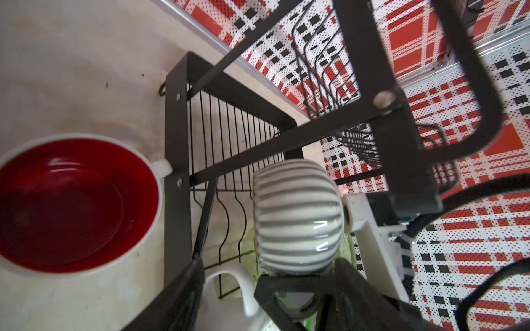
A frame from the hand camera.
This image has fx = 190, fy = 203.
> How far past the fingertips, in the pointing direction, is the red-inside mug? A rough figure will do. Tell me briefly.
Approx. 8 cm.
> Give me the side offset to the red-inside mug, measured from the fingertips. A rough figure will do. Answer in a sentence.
That's 17 cm to the left.
